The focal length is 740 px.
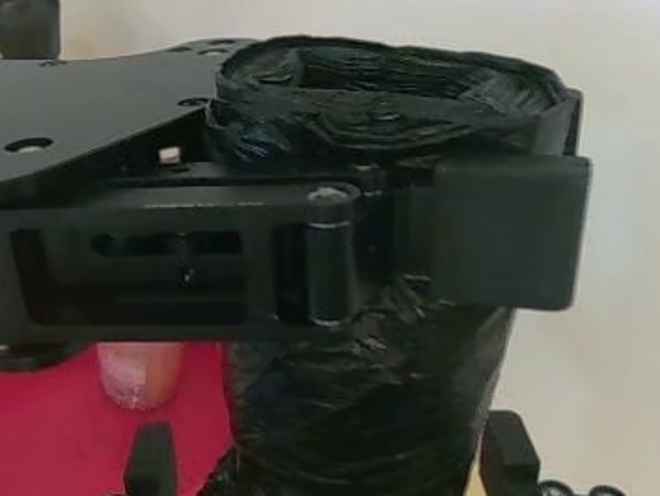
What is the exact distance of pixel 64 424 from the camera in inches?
15.28

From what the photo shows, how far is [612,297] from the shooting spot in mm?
290

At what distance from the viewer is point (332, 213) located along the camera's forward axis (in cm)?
8.2

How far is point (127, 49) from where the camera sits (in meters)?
0.45

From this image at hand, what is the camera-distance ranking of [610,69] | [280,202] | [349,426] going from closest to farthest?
[280,202] < [349,426] < [610,69]

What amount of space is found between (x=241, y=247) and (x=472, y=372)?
44 millimetres

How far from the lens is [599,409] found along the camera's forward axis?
31.6cm

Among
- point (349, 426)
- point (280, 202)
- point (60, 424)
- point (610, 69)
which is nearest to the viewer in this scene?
point (280, 202)

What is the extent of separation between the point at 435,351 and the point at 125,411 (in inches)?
13.06

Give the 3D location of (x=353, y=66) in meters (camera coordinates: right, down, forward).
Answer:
(0.003, -0.028, 0.114)

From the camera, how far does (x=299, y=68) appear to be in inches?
4.51

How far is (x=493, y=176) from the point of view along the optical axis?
87 millimetres

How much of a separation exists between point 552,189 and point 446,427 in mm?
46

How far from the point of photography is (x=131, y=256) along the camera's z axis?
0.285 ft

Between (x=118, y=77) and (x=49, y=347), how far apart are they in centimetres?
5.3

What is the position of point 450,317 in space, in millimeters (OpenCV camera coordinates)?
(16, 10, 101)

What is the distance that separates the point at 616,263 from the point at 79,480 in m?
0.28

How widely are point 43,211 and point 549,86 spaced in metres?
0.07

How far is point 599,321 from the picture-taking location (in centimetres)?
29.9

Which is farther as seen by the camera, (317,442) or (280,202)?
(317,442)

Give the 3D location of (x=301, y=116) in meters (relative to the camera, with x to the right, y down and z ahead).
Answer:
(-0.004, -0.016, 0.092)

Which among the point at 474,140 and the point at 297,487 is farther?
the point at 297,487
